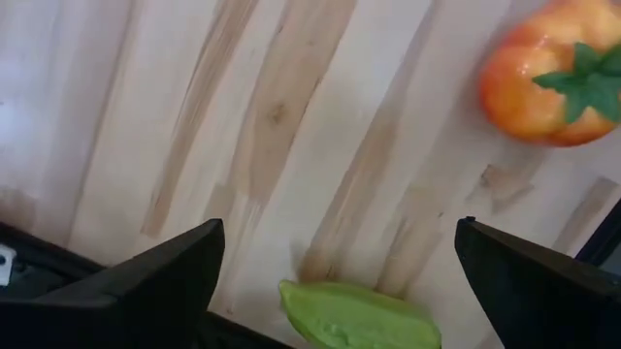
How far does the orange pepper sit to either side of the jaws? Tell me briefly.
Just about 11.0 cm to the right.
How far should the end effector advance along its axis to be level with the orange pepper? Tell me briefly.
Approx. 6.9 cm.
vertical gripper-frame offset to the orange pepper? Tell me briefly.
5.0 cm up in the tool frame.
